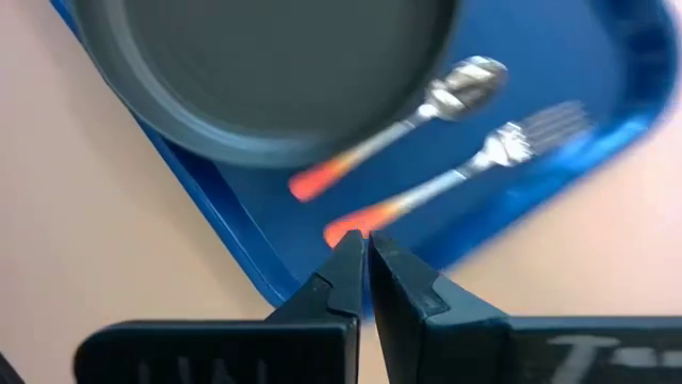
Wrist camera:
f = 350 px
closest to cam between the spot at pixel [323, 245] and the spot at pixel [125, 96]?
the spot at pixel [125, 96]
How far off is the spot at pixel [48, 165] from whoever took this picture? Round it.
roughly 11 inches
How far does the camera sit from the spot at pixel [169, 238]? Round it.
roughly 12 inches
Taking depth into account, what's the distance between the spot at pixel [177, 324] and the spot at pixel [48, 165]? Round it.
roughly 14 inches
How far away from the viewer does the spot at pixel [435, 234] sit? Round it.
roughly 12 inches
